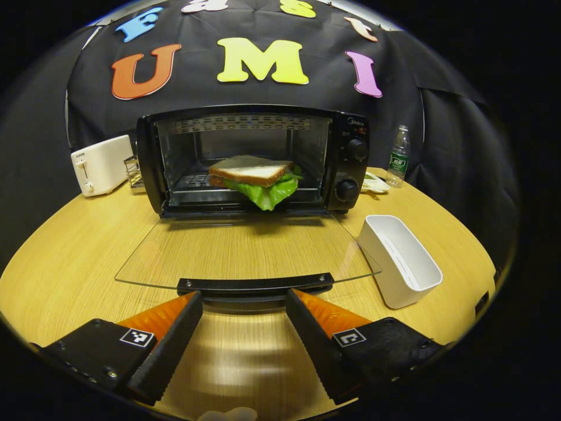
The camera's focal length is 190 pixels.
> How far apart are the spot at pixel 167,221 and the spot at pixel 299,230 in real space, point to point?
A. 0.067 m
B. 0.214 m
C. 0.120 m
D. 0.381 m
B
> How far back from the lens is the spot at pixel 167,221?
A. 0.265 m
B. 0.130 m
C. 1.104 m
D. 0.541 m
A
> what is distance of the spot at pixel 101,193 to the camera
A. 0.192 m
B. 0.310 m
B
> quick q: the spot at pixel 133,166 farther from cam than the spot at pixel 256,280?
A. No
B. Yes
B
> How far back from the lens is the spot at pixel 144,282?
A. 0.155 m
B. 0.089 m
A
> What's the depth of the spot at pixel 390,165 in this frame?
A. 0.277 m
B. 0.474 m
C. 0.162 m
B
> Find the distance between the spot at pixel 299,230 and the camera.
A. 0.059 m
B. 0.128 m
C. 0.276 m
C
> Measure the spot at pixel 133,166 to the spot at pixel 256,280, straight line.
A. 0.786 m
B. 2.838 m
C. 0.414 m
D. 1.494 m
C
